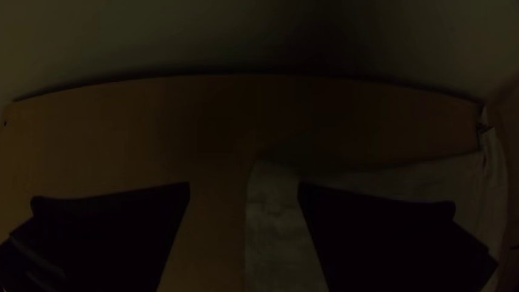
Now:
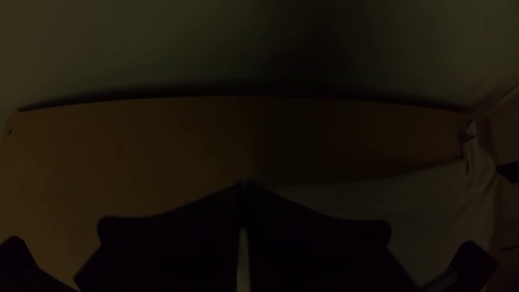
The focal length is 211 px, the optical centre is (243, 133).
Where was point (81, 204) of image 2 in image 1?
[69, 196]
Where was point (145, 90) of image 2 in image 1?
[140, 73]
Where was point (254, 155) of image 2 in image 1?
[258, 140]
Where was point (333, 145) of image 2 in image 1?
[348, 130]
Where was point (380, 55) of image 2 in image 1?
[393, 33]
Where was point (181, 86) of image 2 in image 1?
[178, 67]
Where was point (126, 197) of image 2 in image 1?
[115, 189]
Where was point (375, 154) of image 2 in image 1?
[392, 142]
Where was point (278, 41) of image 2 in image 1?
[283, 14]
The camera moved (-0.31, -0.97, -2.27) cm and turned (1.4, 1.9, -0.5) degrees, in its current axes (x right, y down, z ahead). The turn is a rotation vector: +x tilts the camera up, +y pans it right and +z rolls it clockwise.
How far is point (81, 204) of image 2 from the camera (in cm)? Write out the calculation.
In image 1: (69, 196)
Lens distortion: too large to triangulate
Depth ≈ 14.2 cm
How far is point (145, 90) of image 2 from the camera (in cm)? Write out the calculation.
In image 1: (140, 73)
Lens distortion: too large to triangulate
Depth ≈ 20.3 cm
